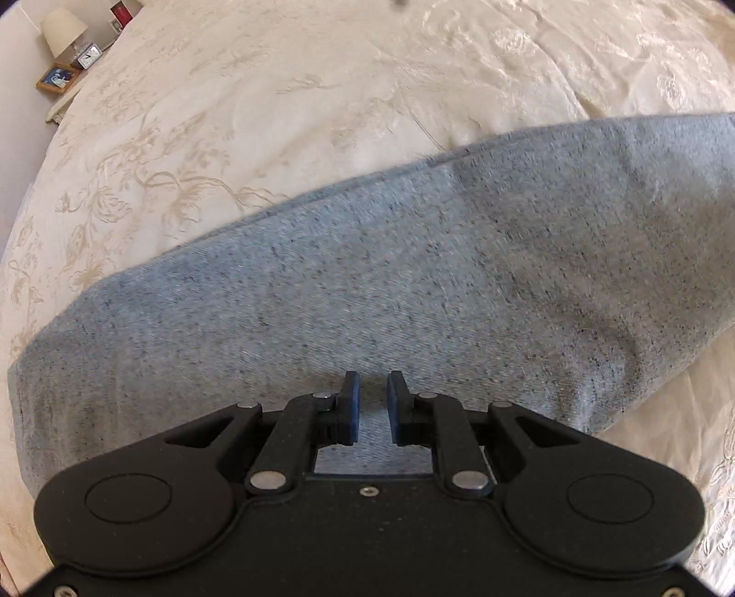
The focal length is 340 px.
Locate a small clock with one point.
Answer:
(89, 57)

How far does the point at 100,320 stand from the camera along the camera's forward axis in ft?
0.646

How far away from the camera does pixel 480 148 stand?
7.74 inches

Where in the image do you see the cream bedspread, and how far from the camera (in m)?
(275, 92), 0.268 m

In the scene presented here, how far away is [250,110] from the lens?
0.265 meters

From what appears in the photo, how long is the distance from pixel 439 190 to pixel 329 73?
183 millimetres

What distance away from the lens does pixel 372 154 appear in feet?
0.715

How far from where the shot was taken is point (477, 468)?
2.41 inches

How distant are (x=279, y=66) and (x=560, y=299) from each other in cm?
34.0

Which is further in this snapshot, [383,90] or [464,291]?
[383,90]

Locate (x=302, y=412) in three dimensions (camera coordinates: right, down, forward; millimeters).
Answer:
(-19, 32, 89)

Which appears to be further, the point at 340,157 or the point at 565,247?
the point at 340,157

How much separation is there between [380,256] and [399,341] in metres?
0.048

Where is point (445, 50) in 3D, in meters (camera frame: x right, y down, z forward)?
(0.070, -0.236, 0.254)

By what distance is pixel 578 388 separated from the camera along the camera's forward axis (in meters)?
0.143

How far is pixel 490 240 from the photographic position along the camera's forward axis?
0.177 m

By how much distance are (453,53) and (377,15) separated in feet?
0.468

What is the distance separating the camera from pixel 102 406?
0.177 m

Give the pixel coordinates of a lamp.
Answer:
(64, 29)

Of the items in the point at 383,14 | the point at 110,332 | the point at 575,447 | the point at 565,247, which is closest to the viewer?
the point at 575,447
